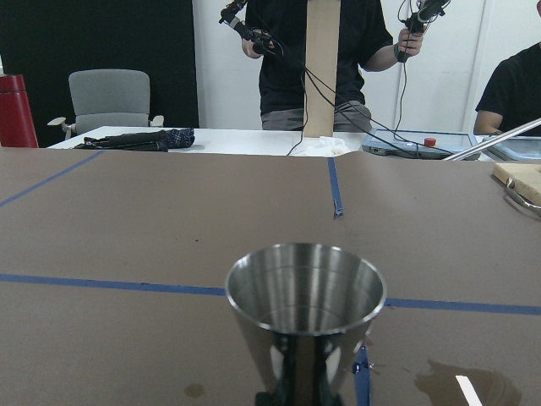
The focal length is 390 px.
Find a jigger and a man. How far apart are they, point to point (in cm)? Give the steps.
Jigger: pixel (305, 300), depth ≈ 17.9 cm
Man: pixel (365, 42), depth ≈ 148.4 cm
Gap across the image ≈ 74.0 cm
Depth gap = 148.4 - 17.9 = 130.5 cm
Distance = sqrt(gap across the image^2 + depth gap^2) = sqrt(74.0^2 + 130.5^2) = 150.0 cm
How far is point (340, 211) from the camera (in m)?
0.458
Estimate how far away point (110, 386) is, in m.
0.227
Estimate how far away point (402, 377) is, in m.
0.233
